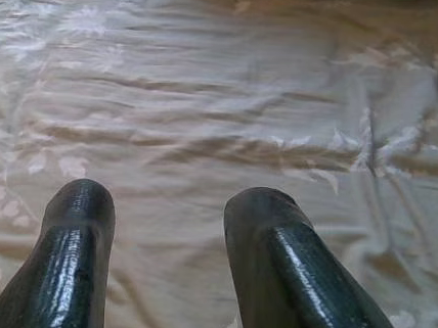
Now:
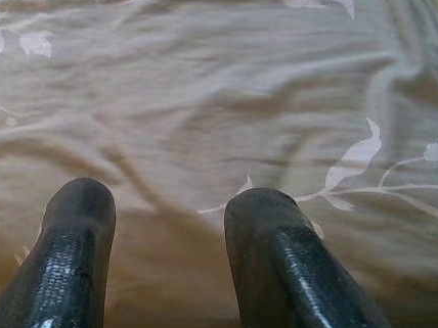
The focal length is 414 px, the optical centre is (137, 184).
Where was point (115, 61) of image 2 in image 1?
[136, 195]
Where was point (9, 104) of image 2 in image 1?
[41, 215]
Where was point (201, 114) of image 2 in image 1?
[201, 254]
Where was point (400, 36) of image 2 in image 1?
[373, 217]
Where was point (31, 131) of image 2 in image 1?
hidden
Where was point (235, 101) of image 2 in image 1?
hidden
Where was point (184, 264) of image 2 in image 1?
out of view
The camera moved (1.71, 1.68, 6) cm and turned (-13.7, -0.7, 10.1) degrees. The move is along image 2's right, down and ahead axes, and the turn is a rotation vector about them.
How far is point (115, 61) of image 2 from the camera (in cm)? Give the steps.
Same point in image 1: (136, 195)
Lens distortion: small
Without the rotation = (136, 195) rotated by (13.7, 0.7, -10.1) degrees = (134, 95)
Shift in y = 95 − 61 = 34 px
Pixels from centre = 95 − 184 = -89 px
Depth = (focal length × move down − pixels from centre × move ahead) ÷ shift = (414 × 1.68 − (-89) × 6) ÷ 34 = (695.52 − (-534)) ÷ 34 = 1229.52 ÷ 34 = 36.2 cm
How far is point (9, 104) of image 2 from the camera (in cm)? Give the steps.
Same point in image 1: (41, 215)
Lens distortion: small
Without the rotation = (41, 215) rotated by (13.7, 0.7, -10.1) degrees = (44, 132)
Shift in x = 44 − 9 = 35 px
Pixels from centre = 44 − 137 = -93 px
Depth = (focal length × move right − pixels from centre × move ahead) ÷ shift = (414 × 1.71 − (-93) × 6) ÷ 35 = (707.94 − (-558)) ÷ 35 = 1265.94 ÷ 35 = 36.2 cm
